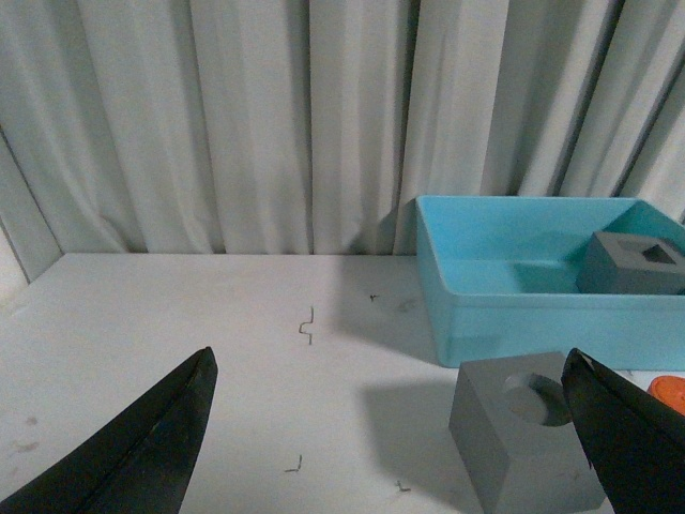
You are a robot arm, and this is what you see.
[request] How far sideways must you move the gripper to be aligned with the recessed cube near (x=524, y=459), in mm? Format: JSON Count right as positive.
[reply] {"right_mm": 110}
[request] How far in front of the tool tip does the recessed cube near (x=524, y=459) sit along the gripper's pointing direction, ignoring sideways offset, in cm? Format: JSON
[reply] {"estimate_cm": 9.7}
